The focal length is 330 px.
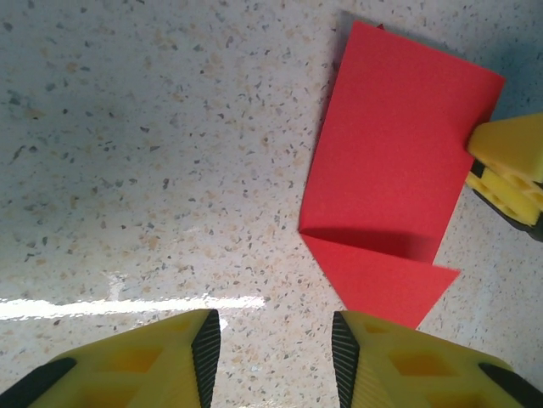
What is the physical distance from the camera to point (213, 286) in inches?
5.93

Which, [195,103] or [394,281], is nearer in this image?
[195,103]

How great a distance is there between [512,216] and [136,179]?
212mm

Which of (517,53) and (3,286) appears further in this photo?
(517,53)

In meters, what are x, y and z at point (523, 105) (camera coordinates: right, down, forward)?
(0.193, -0.074, 0.249)

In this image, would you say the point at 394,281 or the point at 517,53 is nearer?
the point at 394,281

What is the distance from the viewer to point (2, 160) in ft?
0.344

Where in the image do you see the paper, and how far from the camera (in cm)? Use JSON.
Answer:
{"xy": [390, 153], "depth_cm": 17.3}

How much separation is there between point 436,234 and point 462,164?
1.67 inches

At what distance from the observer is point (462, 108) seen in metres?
0.175

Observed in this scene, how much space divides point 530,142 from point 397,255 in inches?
3.31

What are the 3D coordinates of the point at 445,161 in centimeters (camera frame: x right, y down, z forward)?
(9.6, -2.3, 18.1)

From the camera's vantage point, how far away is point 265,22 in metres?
0.138

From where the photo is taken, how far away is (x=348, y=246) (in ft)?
0.586

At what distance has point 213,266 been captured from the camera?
0.488 ft

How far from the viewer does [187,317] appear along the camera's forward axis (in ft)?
0.269

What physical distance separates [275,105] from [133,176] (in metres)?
0.068

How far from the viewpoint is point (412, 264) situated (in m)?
0.188
